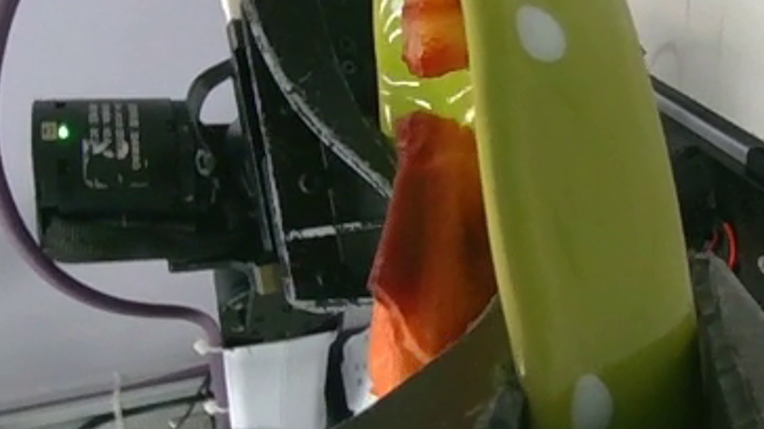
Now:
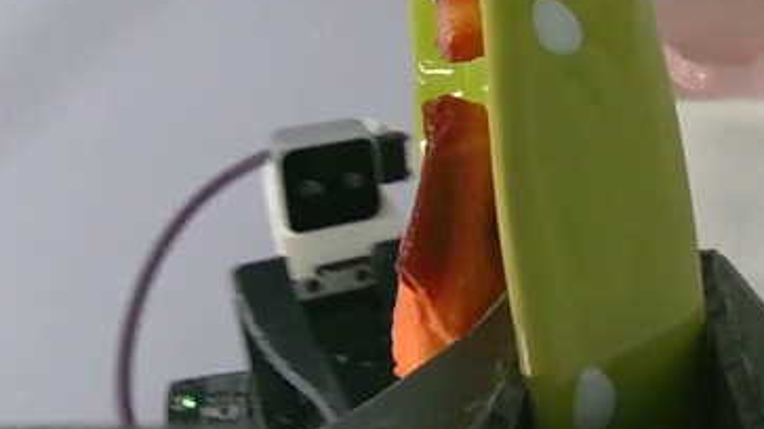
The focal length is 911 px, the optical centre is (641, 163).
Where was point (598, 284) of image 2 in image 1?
moved
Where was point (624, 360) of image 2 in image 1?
moved
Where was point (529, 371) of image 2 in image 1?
on the gripper
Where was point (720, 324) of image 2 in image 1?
on the gripper
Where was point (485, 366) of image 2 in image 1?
on the gripper
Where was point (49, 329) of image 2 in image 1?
out of view
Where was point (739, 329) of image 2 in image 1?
on the gripper
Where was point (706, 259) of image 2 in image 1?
on the gripper
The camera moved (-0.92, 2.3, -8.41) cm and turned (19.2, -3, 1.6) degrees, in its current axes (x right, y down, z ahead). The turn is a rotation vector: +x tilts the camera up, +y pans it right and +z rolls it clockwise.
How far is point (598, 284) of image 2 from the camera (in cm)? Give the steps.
Same point in image 1: it moved, so can't triangulate
Depth ~ 10.4 cm
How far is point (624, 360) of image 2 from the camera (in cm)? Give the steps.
Same point in image 1: it moved, so can't triangulate
Depth ~ 10.3 cm
